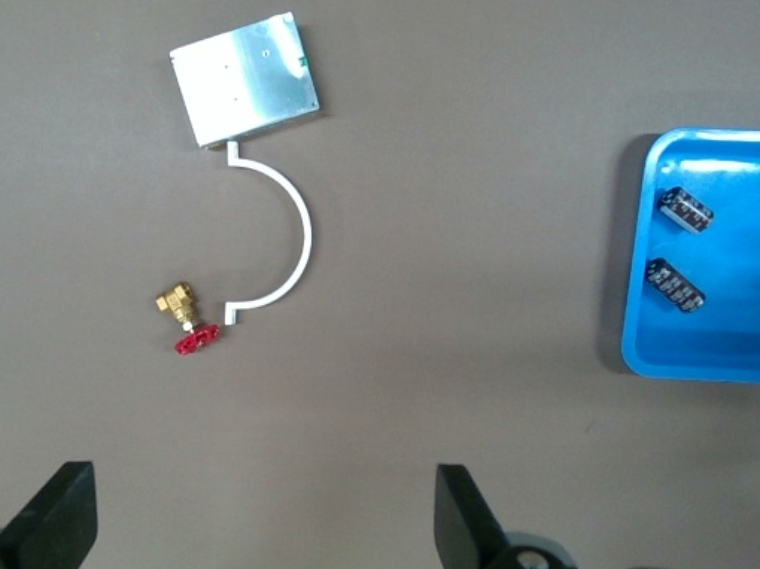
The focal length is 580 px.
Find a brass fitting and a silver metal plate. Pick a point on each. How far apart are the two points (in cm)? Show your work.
Brass fitting: pixel (175, 301), depth ≈ 63.4 cm
Silver metal plate: pixel (245, 81), depth ≈ 58.0 cm
Difference across the image ≈ 23.9 cm
Depth difference = 63.4 − 58.0 = 5.4 cm
Distance = √(difference across the image² + depth difference²) = √(23.9² + 5.4²) = 24.5 cm
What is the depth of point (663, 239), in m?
0.62
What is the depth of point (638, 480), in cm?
67.0
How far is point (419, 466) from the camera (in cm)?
67.6
